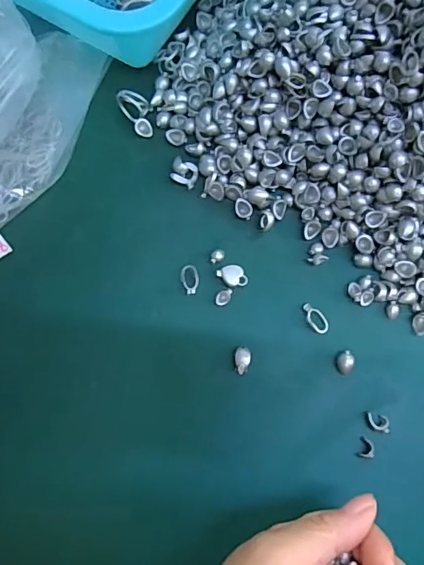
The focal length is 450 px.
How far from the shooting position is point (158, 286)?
27.6cm

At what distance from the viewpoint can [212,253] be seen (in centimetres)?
27.6

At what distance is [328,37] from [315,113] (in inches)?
1.66

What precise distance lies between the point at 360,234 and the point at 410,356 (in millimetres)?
79

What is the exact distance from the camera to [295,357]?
26.9 cm

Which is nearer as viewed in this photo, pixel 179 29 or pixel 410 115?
pixel 410 115

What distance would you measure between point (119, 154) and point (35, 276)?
0.093 m

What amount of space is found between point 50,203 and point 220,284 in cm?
11.7

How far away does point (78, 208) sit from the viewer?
285mm

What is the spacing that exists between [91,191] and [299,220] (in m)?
0.133

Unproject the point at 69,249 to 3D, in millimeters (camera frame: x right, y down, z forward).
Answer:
(-88, -20, 281)

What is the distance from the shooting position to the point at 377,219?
0.271 meters

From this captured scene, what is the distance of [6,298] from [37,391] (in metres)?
0.059

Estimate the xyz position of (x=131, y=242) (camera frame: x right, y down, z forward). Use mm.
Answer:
(-50, -25, 282)

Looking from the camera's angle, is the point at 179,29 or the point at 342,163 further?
the point at 179,29

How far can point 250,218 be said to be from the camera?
0.283m

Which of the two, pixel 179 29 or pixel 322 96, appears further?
pixel 179 29

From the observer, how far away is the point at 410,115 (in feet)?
0.823

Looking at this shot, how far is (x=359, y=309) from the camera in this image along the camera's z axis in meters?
0.273

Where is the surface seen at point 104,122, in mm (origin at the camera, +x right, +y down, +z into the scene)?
(-71, -105, 295)

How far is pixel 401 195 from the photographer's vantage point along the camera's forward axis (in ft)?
0.849
